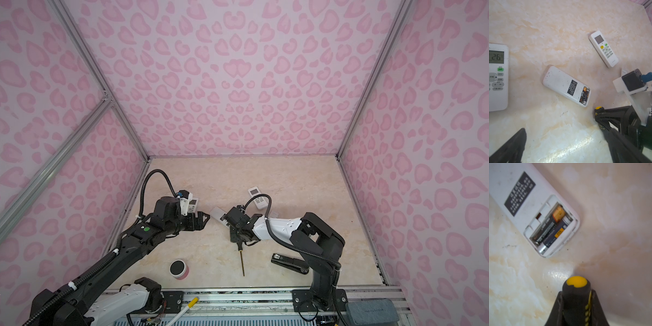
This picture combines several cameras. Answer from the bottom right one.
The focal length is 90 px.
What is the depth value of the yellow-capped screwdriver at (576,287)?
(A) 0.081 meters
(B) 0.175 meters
A
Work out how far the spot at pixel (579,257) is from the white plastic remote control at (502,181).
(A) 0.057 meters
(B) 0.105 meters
B
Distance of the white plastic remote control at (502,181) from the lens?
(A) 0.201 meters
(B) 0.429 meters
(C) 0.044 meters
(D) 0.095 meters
D
